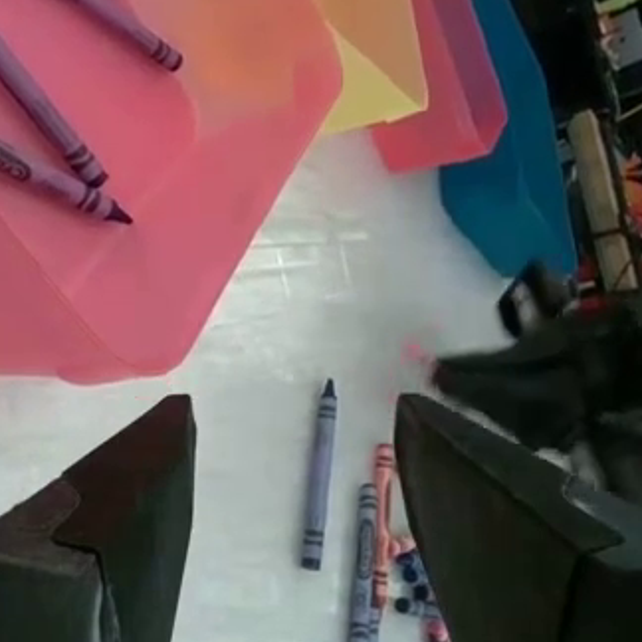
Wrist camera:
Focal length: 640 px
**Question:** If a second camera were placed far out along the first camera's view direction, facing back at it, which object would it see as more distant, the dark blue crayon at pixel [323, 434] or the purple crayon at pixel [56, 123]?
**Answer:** the purple crayon

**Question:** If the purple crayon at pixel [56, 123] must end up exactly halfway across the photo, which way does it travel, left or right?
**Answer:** right

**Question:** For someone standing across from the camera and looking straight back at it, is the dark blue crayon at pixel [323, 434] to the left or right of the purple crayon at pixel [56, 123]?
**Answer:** left

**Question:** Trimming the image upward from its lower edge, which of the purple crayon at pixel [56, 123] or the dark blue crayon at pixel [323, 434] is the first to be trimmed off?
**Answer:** the dark blue crayon

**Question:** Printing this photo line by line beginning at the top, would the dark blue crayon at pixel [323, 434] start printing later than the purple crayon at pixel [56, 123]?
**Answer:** yes

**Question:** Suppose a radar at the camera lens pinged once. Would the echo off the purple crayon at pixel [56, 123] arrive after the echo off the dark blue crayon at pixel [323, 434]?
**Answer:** no

